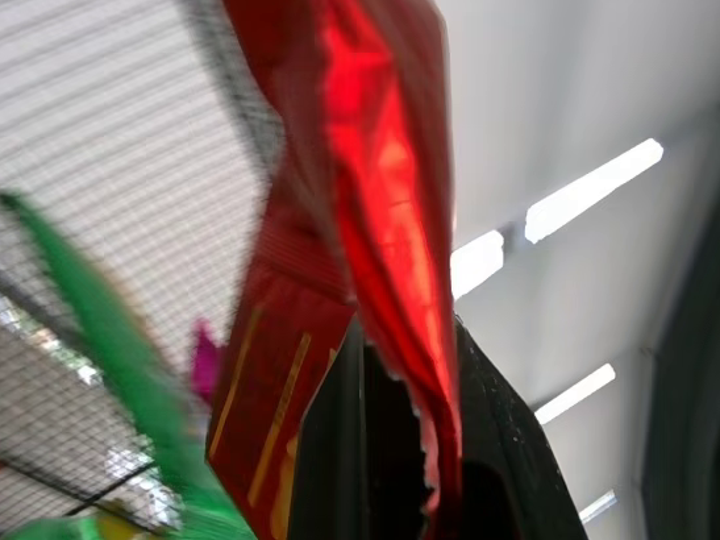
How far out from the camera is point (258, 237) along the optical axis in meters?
0.139

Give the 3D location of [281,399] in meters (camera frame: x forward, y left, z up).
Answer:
(0.123, 0.019, -0.031)

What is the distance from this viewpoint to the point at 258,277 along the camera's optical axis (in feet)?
0.442

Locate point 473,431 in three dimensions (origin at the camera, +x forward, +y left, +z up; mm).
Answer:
(65, -14, -20)

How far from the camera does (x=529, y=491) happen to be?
0.203ft

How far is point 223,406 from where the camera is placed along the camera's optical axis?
0.139 meters

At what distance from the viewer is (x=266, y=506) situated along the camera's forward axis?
0.404 ft

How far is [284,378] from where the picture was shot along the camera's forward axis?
122mm

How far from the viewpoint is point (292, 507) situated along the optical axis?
6.4 cm

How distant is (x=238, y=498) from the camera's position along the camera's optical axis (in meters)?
0.135

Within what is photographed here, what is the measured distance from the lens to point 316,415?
70 millimetres

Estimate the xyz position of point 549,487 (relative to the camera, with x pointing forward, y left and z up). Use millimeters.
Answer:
(64, -24, -27)

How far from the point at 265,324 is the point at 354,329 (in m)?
0.058
